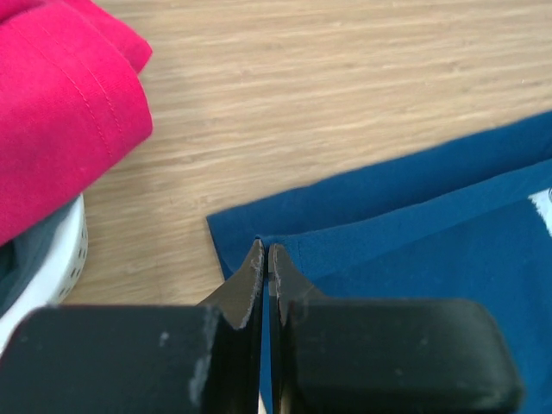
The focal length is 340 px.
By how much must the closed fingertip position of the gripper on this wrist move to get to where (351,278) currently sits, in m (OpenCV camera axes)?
(0.056, 0.030, 0.089)

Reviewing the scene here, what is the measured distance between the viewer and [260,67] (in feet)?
0.92

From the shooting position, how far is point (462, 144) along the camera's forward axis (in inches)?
11.45

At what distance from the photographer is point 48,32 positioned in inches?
4.66

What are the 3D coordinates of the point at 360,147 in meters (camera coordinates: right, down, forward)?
(0.068, -0.050, 0.275)

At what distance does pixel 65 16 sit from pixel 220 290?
4.56 inches

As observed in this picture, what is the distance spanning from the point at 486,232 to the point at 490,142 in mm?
84

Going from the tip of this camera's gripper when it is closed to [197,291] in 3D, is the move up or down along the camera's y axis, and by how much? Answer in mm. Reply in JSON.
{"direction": "down", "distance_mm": 36}

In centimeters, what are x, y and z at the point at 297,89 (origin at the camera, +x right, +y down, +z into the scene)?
(1.8, -9.9, 28.1)

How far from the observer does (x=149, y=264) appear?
223 millimetres

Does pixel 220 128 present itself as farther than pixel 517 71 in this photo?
No

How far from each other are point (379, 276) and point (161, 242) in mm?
154

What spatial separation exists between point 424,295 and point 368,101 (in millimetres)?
164

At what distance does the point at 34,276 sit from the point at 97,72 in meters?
0.08

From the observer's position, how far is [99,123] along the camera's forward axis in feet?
0.39

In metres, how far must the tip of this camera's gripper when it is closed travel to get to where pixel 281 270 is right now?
0.04

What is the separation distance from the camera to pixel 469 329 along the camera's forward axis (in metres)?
0.03

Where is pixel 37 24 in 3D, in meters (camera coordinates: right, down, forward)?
(-0.085, -0.066, 0.119)

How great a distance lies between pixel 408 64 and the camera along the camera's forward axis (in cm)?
30.8

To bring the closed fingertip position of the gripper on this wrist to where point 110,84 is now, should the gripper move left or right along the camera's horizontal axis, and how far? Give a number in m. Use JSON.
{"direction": "left", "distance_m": 0.055}

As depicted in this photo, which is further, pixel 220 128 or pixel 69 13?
pixel 220 128

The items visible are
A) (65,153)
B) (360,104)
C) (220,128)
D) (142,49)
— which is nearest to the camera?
(65,153)

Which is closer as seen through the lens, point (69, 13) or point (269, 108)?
point (69, 13)

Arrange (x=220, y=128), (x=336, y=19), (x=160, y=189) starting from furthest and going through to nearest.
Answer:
(x=336, y=19) > (x=220, y=128) > (x=160, y=189)

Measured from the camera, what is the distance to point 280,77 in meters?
0.28

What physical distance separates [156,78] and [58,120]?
0.17 m

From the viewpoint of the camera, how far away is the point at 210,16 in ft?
0.94
